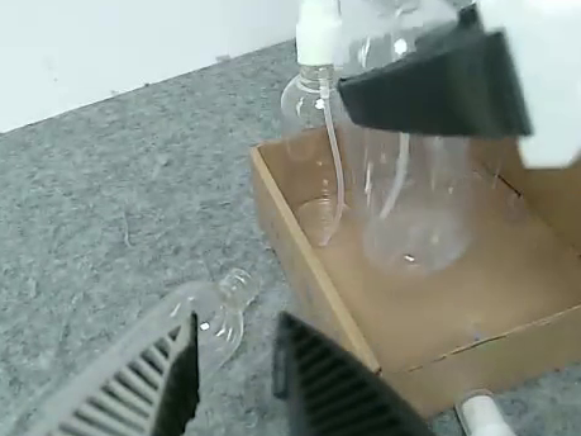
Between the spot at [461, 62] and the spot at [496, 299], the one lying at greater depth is the spot at [496, 299].
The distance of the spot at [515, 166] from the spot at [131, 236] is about 0.246 metres.
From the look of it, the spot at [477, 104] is 0.116 metres from the camera.
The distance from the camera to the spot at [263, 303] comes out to 0.322 metres.
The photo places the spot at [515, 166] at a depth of 0.363 metres.
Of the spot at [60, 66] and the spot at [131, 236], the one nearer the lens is the spot at [131, 236].
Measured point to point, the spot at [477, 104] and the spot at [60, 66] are 0.431 metres apart.
